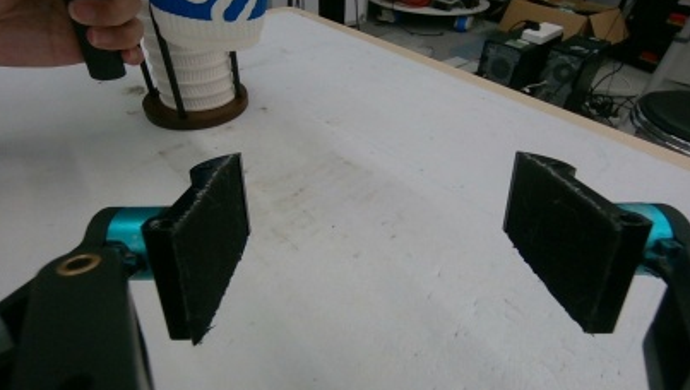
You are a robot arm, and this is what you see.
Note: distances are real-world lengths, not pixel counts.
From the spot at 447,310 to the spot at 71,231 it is 10.4 inches.
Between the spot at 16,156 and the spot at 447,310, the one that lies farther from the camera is the spot at 16,156.
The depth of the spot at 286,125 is 15.1 inches.
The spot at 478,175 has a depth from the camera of 13.0 inches.
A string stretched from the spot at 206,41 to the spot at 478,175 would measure 9.5 inches.
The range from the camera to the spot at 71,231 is 10.4 inches.
